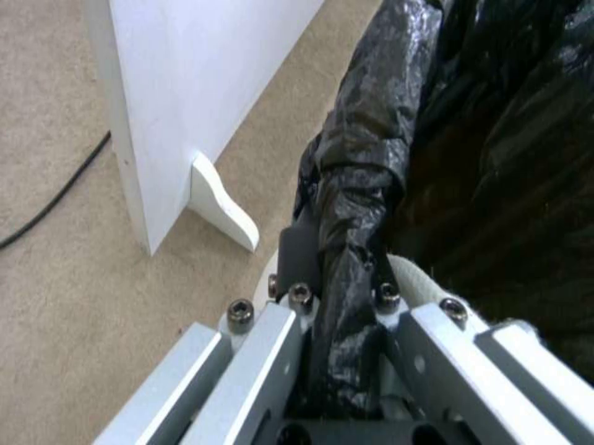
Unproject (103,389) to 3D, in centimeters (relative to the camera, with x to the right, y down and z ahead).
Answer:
(-26.9, 17.8, 42.3)

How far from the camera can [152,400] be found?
0.066 meters

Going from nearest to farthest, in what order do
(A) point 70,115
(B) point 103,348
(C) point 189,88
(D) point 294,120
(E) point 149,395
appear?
(E) point 149,395
(C) point 189,88
(B) point 103,348
(A) point 70,115
(D) point 294,120

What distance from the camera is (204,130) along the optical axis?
460mm

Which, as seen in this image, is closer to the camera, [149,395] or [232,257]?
[149,395]

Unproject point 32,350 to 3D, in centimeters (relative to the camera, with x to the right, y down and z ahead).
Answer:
(-35.8, 13.3, 41.1)

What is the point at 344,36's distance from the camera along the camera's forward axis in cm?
91.4

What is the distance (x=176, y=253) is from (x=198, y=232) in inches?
1.91

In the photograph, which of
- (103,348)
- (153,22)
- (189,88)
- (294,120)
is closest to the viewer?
(153,22)

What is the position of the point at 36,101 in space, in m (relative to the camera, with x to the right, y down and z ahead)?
(-0.459, -0.158, 0.536)

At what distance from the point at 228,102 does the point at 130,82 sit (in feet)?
0.880

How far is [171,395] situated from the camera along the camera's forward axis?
6.7 centimetres

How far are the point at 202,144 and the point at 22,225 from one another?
285 millimetres

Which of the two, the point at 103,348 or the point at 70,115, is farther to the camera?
the point at 70,115

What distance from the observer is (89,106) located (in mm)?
564

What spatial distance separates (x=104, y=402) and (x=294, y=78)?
634 millimetres

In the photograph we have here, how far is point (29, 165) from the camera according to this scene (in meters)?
0.493

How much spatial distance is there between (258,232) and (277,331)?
1.676ft

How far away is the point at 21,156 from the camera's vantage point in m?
0.494

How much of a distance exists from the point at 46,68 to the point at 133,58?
1.580 feet

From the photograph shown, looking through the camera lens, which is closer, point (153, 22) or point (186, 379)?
point (186, 379)

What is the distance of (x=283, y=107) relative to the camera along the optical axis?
0.721 meters

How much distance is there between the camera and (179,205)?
50.3 centimetres
